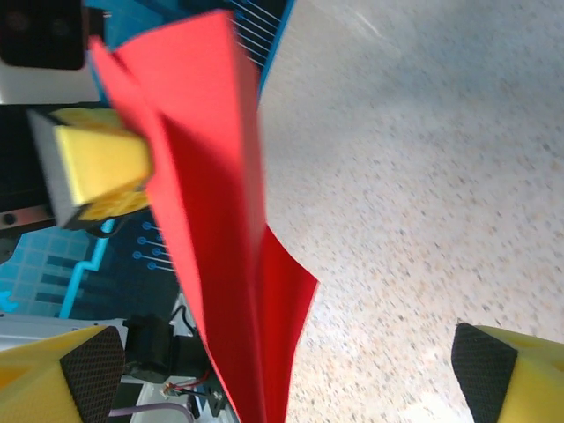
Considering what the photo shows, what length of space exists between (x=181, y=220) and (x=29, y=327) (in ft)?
1.424

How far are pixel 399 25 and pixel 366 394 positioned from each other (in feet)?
1.292

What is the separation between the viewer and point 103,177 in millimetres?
144

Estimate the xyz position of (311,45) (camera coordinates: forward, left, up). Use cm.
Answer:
(60.0, -4.9, 29.7)

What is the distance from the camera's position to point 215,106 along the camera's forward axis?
0.401 feet

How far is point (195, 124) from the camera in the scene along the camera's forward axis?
125 mm

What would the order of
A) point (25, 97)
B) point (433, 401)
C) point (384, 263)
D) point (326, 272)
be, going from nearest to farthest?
point (25, 97) < point (433, 401) < point (384, 263) < point (326, 272)

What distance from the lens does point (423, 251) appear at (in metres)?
0.285

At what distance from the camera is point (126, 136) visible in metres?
0.142

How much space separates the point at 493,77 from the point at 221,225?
26.6 cm

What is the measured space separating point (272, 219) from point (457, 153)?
0.307 meters

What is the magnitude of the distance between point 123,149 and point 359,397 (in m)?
0.277

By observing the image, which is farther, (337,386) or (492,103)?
(337,386)

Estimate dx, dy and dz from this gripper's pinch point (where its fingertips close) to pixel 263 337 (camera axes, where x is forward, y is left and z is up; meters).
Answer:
(0.043, 0.009, -0.014)

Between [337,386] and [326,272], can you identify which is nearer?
[337,386]

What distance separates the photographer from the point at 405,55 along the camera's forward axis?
0.374m

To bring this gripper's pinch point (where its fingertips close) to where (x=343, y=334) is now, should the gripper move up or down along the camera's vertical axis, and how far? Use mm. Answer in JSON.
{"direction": "down", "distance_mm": 82}

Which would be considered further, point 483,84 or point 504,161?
point 483,84

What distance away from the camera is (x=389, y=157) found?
13.81 inches

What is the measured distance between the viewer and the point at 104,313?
0.804 metres

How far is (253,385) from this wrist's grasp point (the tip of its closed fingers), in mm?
51

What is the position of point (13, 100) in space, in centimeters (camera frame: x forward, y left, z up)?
(16.8, 13.3, 5.6)

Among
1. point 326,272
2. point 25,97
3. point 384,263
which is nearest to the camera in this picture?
point 25,97

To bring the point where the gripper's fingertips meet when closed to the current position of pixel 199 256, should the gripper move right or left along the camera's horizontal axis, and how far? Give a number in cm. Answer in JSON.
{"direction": "left", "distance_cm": 3.2}

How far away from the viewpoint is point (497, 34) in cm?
28.1

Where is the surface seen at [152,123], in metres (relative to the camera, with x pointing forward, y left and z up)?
(0.133, 0.050, 0.035)
